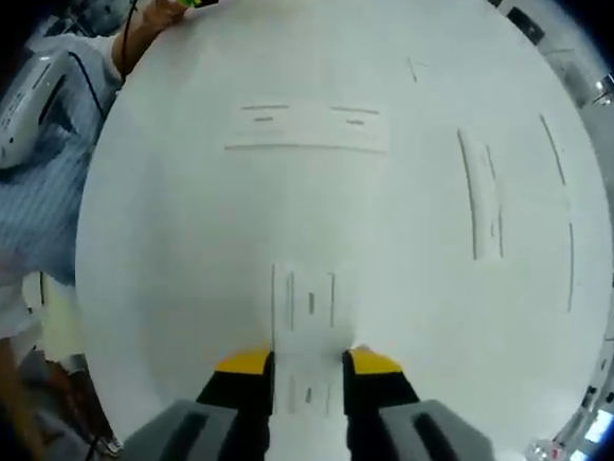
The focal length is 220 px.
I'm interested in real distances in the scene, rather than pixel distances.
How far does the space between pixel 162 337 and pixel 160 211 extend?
0.09m

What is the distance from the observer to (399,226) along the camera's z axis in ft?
0.42

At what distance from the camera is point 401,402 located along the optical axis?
5.7 centimetres

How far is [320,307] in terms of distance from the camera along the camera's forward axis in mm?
120

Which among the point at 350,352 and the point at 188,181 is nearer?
the point at 350,352

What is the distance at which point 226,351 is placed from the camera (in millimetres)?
115

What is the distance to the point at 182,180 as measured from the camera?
129mm

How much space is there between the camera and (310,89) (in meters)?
0.14

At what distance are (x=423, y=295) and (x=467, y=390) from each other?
107mm

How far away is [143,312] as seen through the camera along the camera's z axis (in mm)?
116

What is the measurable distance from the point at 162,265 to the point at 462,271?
200 millimetres

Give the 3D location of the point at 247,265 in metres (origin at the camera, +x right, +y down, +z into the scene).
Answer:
(-0.034, 0.020, 0.123)

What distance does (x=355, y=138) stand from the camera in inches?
5.33

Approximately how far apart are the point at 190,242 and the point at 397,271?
0.13 metres

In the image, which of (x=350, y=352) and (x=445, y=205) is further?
(x=445, y=205)

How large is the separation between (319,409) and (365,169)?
158 mm

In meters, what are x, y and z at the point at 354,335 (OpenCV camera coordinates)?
(0.028, 0.061, 0.118)

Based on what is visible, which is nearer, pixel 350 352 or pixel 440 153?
pixel 350 352

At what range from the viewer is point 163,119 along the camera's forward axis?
137 millimetres

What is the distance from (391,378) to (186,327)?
0.391 ft

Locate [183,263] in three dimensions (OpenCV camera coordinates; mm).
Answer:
(-76, 19, 122)
